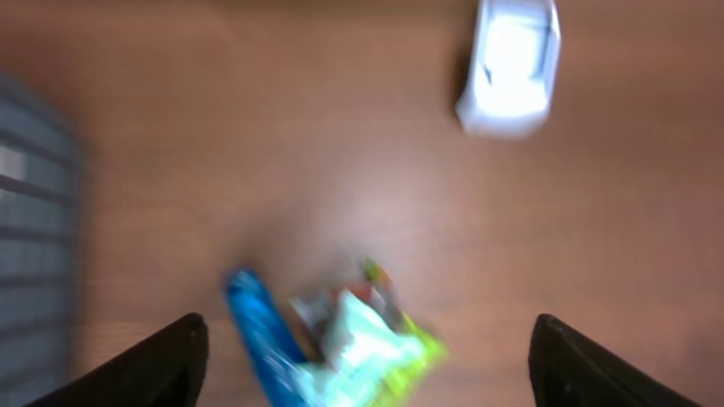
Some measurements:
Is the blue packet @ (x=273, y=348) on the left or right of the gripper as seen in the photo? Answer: Left.
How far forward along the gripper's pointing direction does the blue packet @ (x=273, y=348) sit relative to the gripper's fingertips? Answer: Approx. 19 cm.
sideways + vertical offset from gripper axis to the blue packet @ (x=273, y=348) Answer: 9 cm left and 21 cm down.
